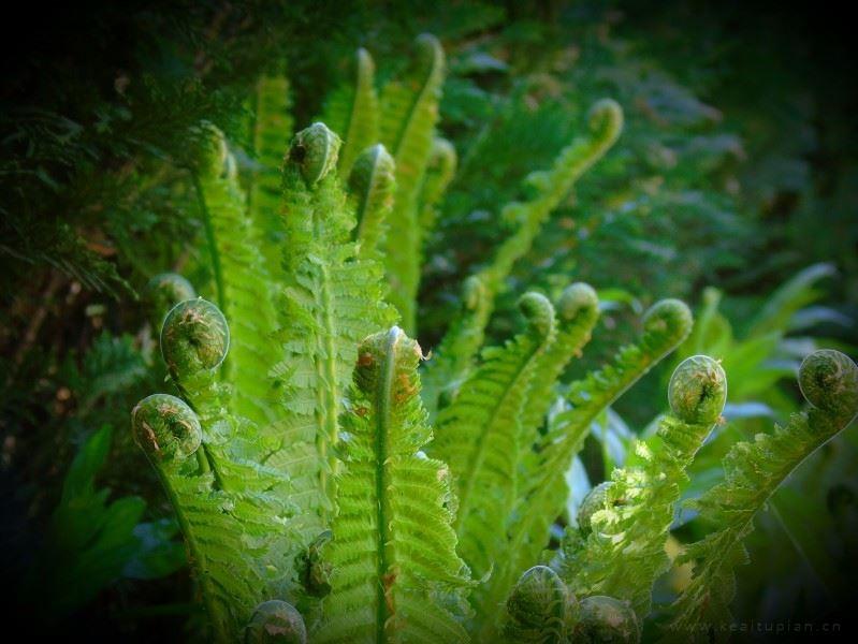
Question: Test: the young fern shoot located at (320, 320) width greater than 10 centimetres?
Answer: No

